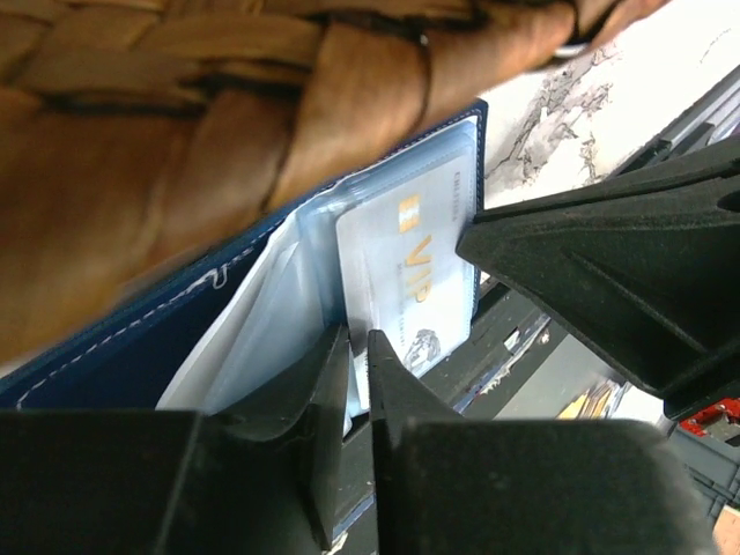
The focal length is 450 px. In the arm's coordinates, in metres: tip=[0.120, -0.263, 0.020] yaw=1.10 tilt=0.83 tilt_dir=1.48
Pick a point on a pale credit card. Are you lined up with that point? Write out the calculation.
Pale credit card: at (407, 283)
Going straight down, the gripper lands at: (353, 340)
Offset right in the picture ≈ 0.022 m
Offset up in the picture ≈ 0.014 m
Picture right, in the arm's axes = (cos(yaw), sin(yaw)) = (cos(1.10), sin(1.10)) = (0.454, 0.891)
Picture up, in the arm's axes = (-sin(yaw), cos(yaw)) = (-0.891, 0.454)
Move = offset right × picture right + offset up × picture up = 0.022 × (0.454, 0.891) + 0.014 × (-0.891, 0.454) = (-0.002, 0.026) m
Goal = tip + move = (0.120, -0.263) + (-0.002, 0.026) = (0.118, -0.237) m
Distance to move = √((-0.002)² + 0.026²) = 0.026 m
Lined up (within 0.02 m)? 0.026 ≥ 0.02, so no
